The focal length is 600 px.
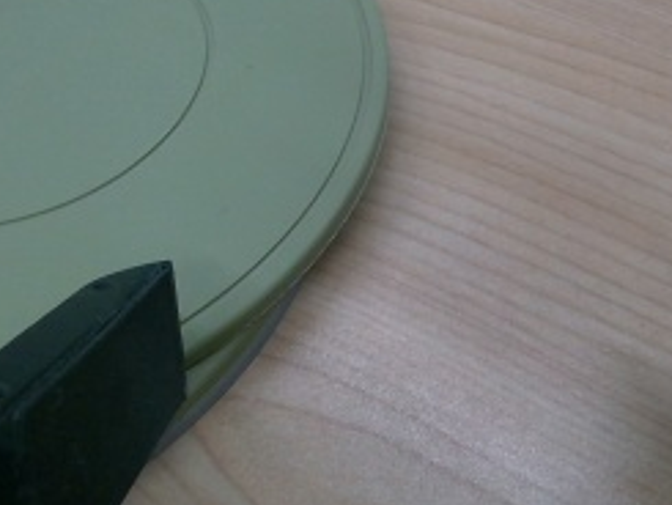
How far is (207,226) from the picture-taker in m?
0.11

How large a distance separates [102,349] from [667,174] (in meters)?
0.12

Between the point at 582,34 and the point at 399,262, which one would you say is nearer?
the point at 399,262

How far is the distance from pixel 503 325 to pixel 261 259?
1.85 inches

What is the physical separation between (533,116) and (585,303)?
1.89 inches

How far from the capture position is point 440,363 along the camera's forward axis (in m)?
0.11

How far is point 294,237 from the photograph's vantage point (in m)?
0.11

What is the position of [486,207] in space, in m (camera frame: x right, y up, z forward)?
(0.033, 0.010, 0.125)

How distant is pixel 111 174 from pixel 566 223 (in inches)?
3.48

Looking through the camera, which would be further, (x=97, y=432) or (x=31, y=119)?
(x=31, y=119)

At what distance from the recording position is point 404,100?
14.1 cm

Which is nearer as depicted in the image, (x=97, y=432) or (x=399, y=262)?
(x=97, y=432)

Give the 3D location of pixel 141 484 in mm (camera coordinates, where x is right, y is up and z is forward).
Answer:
(-33, -39, 106)

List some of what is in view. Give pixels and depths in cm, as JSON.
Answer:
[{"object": "matte top plate", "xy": [31, 122], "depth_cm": 11.5}]

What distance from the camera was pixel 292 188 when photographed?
0.360ft

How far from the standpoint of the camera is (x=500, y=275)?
0.12 m

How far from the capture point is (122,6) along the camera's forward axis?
0.447 ft

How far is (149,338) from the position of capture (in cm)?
7.8
